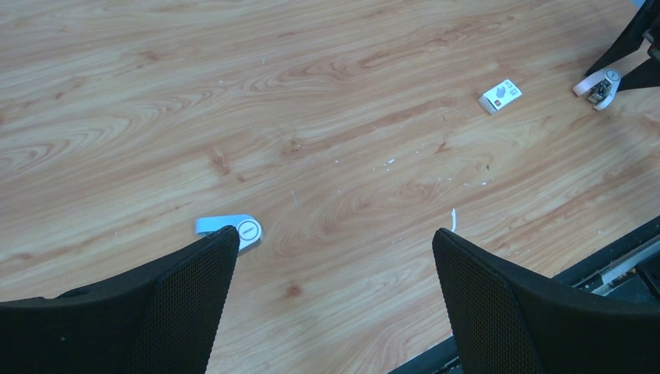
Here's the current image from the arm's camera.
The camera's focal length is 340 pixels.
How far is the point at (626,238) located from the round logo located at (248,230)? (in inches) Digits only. 19.1
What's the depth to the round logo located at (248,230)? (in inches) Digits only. 13.7
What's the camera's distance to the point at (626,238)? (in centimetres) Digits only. 44.0
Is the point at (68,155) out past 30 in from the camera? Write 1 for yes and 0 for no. 0
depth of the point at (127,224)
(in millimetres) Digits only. 359
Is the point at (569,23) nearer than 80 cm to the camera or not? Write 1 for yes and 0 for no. 1
